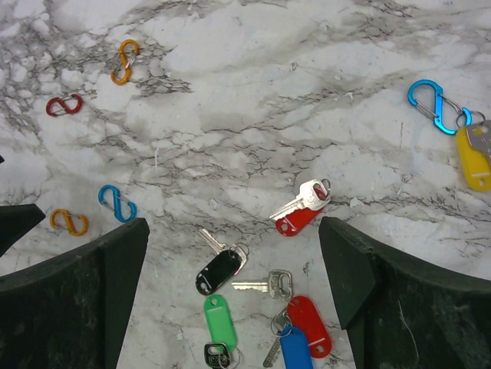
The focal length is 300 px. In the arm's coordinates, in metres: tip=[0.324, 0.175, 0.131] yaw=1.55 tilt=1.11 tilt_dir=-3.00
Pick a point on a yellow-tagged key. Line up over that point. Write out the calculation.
Yellow-tagged key: at (476, 157)
Spot straight below the gripper: (280, 232)
Offset right in the image ≈ 0.146 m
Offset up in the image ≈ 0.048 m
Image right, in the arm's axes = (cos(yaw), sin(yaw)) = (cos(1.55), sin(1.55)) = (0.021, 1.000)
Image up, in the arm's axes = (-sin(yaw), cos(yaw)) = (-1.000, 0.021)
Move = offset right × image right + offset up × image up = 0.146 × (0.021, 1.000) + 0.048 × (-1.000, 0.021) = (-0.045, 0.147) m
Target = tip + move = (0.324, 0.175) + (-0.045, 0.147) = (0.279, 0.322) m
Length of the move = √((-0.045)² + 0.147²) = 0.154 m
Lined up already (within 0.02 m)? 0.154 ≥ 0.02, so no
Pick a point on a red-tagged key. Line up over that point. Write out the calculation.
Red-tagged key: at (301, 216)
Spot straight below the gripper: (280, 232)
Offset right in the image ≈ 0.019 m
Offset up in the image ≈ 0.012 m
Image right, in the arm's axes = (cos(yaw), sin(yaw)) = (cos(1.55), sin(1.55)) = (0.021, 1.000)
Image up, in the arm's axes = (-sin(yaw), cos(yaw)) = (-1.000, 0.021)
Move = offset right × image right + offset up × image up = 0.019 × (0.021, 1.000) + 0.012 × (-1.000, 0.021) = (-0.012, 0.019) m
Target = tip + move = (0.324, 0.175) + (-0.012, 0.019) = (0.312, 0.194) m
Length of the move = √((-0.012)² + 0.019²) = 0.022 m
Lined up already (within 0.02 m)? 0.022 ≥ 0.02, so no
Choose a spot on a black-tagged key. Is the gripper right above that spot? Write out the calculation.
Black-tagged key: at (219, 270)
Spot straight below the gripper: (280, 232)
Offset right in the image ≈ -0.054 m
Offset up in the image ≈ -0.032 m
Image right, in the arm's axes = (cos(yaw), sin(yaw)) = (cos(1.55), sin(1.55)) = (0.021, 1.000)
Image up, in the arm's axes = (-sin(yaw), cos(yaw)) = (-1.000, 0.021)
Move = offset right × image right + offset up × image up = -0.054 × (0.021, 1.000) + (-0.032) × (-1.000, 0.021) = (0.031, -0.055) m
Target = tip + move = (0.324, 0.175) + (0.031, -0.055) = (0.355, 0.120) m
Length of the move = √(0.031² + (-0.055)²) = 0.063 m
Lined up (within 0.02 m)? 0.063 ≥ 0.02, so no
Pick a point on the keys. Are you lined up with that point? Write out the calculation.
Keys: at (221, 318)
Spot straight below the gripper: (280, 232)
Offset right in the image ≈ -0.055 m
Offset up in the image ≈ -0.072 m
Image right, in the arm's axes = (cos(yaw), sin(yaw)) = (cos(1.55), sin(1.55)) = (0.021, 1.000)
Image up, in the arm's axes = (-sin(yaw), cos(yaw)) = (-1.000, 0.021)
Move = offset right × image right + offset up × image up = -0.055 × (0.021, 1.000) + (-0.072) × (-1.000, 0.021) = (0.071, -0.057) m
Target = tip + move = (0.324, 0.175) + (0.071, -0.057) = (0.395, 0.118) m
Length of the move = √(0.071² + (-0.057)²) = 0.091 m
Lined up (within 0.02 m)? 0.091 ≥ 0.02, so no
